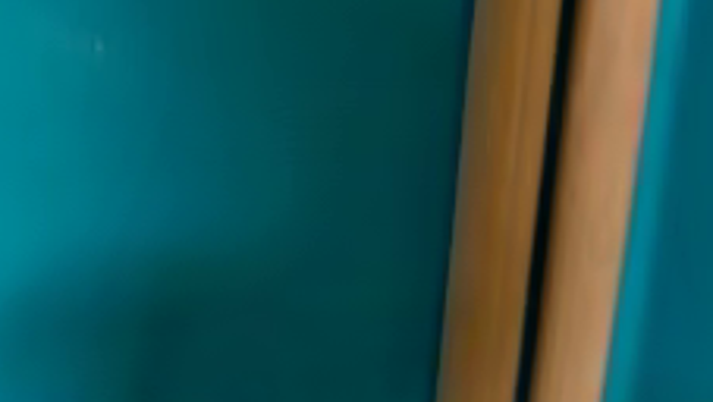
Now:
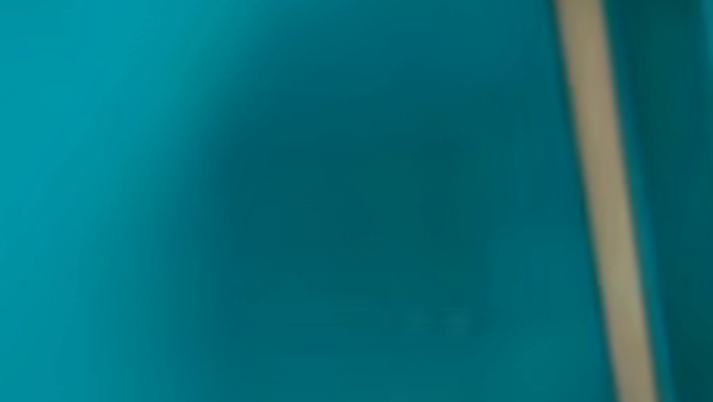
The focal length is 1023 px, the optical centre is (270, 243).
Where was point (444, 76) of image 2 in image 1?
[382, 55]
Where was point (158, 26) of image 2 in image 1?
out of view
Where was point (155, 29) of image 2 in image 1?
out of view
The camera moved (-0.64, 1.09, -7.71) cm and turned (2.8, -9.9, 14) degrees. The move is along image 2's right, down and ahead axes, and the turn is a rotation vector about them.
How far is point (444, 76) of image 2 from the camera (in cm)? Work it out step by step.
In image 1: (382, 55)
Lens distortion: small
Without the rotation = (382, 55) rotated by (-2.8, 9.9, -14) degrees = (518, 57)
Parallax in x = 518 - 444 = 74 px
Pixels from centre = 518 - 270 = 248 px
Depth = (focal length * move right - pixels from centre * move ahead) / parallax = (1023 * (-0.64) - 248 * (-7.71)) / 74 = (-654.72 - (-1912.08)) / 74 = 1257.36 / 74 = 17.0 cm
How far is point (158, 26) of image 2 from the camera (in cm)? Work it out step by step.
In image 1: out of view, so can't triangulate
Estimated depth ~ 17.4 cm
